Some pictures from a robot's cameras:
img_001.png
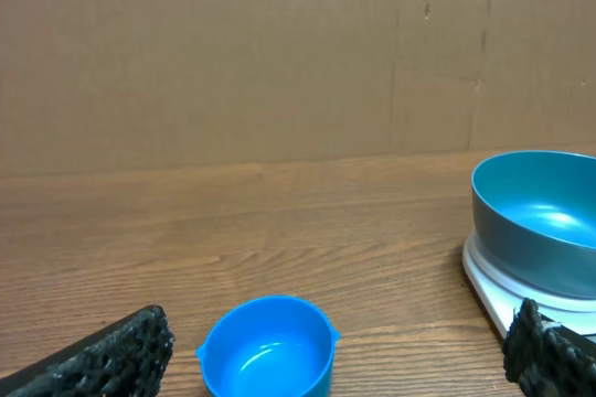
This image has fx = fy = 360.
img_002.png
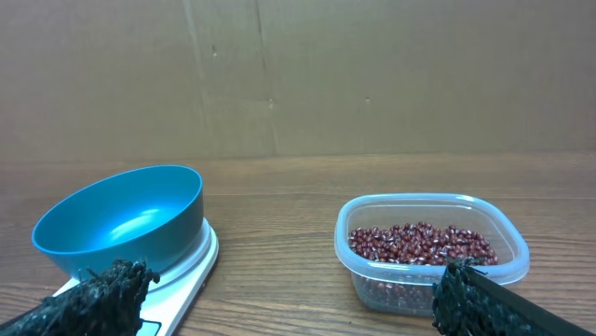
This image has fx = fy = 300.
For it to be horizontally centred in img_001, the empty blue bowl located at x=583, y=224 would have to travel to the left.
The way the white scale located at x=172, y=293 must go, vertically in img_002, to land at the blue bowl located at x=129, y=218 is up.
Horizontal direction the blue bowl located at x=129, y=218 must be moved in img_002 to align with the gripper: right.
